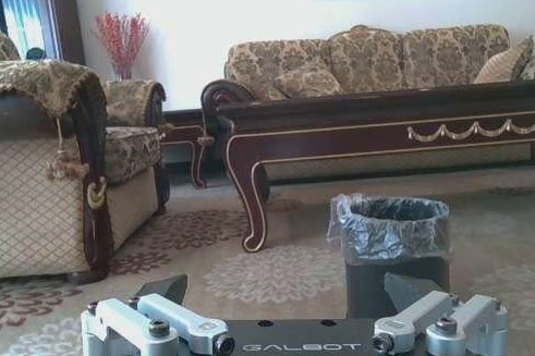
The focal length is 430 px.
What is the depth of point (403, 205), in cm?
100.3
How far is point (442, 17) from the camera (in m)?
3.34
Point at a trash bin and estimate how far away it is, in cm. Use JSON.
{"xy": [398, 235], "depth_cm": 79.0}
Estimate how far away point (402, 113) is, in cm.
141.1
